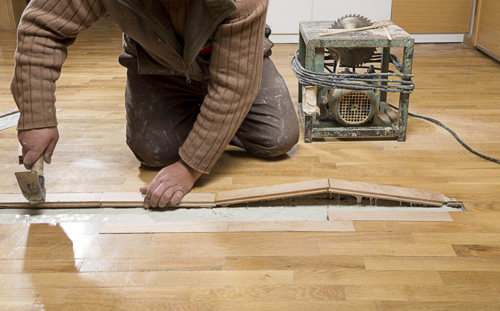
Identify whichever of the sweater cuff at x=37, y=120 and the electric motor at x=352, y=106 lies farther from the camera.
electric motor
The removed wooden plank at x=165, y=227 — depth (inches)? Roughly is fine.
86
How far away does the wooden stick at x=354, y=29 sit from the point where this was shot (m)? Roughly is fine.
2.72
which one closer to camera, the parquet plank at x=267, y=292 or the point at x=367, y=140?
parquet plank at x=267, y=292
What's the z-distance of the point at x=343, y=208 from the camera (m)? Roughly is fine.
2.28
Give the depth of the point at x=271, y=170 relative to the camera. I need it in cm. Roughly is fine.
255
